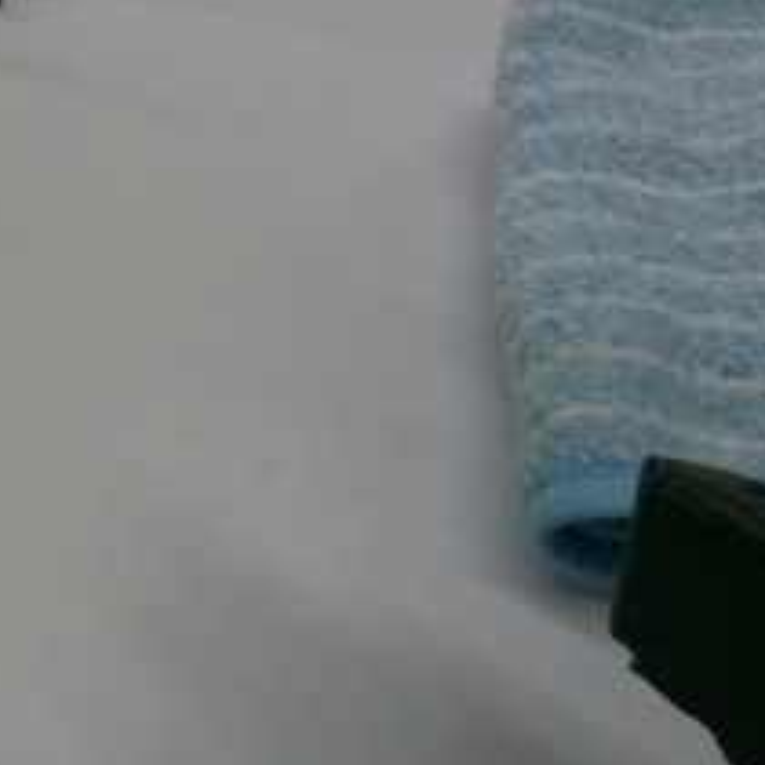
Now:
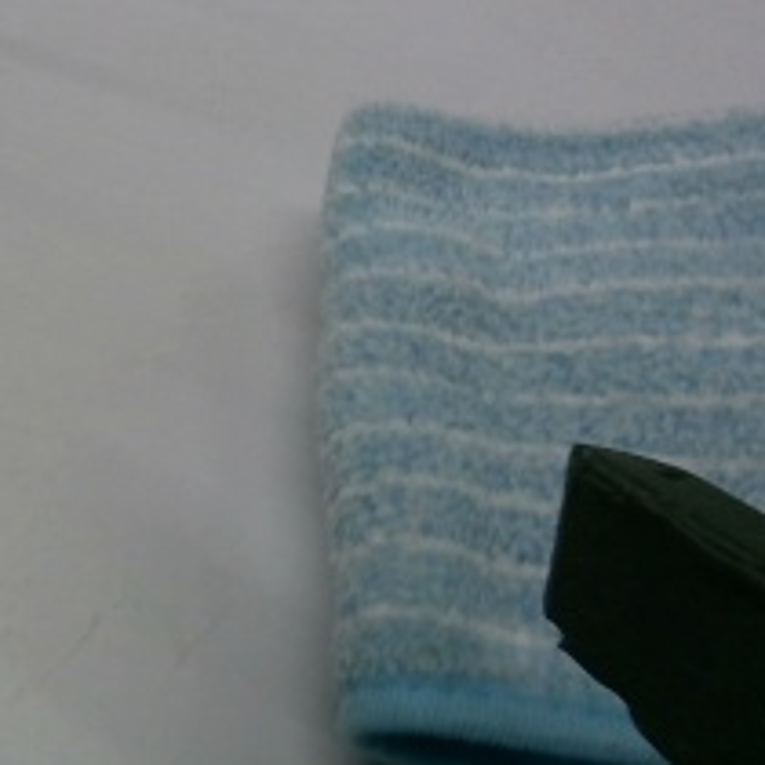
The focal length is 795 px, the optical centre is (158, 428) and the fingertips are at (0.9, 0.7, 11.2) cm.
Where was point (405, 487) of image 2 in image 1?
[593, 306]
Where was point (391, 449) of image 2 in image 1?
[576, 278]
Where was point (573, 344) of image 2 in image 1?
out of view
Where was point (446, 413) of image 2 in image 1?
[635, 248]
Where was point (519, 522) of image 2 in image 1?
[721, 340]
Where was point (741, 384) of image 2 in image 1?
out of view
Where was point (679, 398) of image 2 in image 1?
out of view
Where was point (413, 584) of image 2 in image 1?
[606, 387]
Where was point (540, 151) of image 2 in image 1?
[737, 8]
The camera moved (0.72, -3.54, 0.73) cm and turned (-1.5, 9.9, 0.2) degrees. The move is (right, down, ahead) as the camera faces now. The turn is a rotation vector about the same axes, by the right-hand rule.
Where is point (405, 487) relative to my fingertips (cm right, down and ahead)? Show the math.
In image 1: (593, 306)
Lens distortion: small
Corrected for the turn = (593, 306) rotated by (1.5, -9.9, -0.2) degrees = (429, 293)
Disparity in y = 293 − 487 = -194 px
Pixels from centre = 293 − 428 = -135 px
Depth = (focal length × move down − pixels from centre × move ahead) ÷ disparity = (795 × (-3.54) − (-135) × 0.73) ÷ (-194) = (-2814.3 − (-98.55)) ÷ (-194) = -2715.75 ÷ (-194) = 14.0 cm
Right of the camera = (x − centre x) × depth ÷ focal length = (405 − 158) × 14.0 ÷ 795 = 4.3 cm
Down from the camera = (y − centre y) × depth ÷ focal length = (487 − 428) × 14.0 ÷ 795 = 1.0 cm
Offset = (right, down, depth) − fingertips = (4.3, 1.0, 14.0) − (0.9, 0.7, 11.2) = (3.4, 0.3, 2.8) cm
Between the fingers? no
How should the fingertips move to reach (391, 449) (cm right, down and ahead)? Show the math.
In image 1: (576, 278)
Lens distortion: small
Corrected for the turn = (576, 278) rotated by (1.5, -9.9, -0.2) degrees = (415, 267)
Disparity in y = 267 − 449 = -182 px
Pixels from centre = 267 − 428 = -161 px
Depth = (focal length × move down − pixels from centre × move ahead) ÷ disparity = (795 × (-3.54) − (-161) × 0.73) ÷ (-182) = (-2814.3 − (-117.53)) ÷ (-182) = -2696.77 ÷ (-182) = 14.8 cm
Right of the camera = (x − centre x) × depth ÷ focal length = (391 − 158) × 14.8 ÷ 795 = 4.3 cm
Down from the camera = (y − centre y) × depth ÷ focal length = (449 − 428) × 14.8 ÷ 795 = 0.4 cm
Offset = (right, down, depth) − fingertips = (4.3, 0.4, 14.8) − (0.9, 0.7, 11.2) = (3.4, -0.3, 3.6) cm
Between the fingers? no
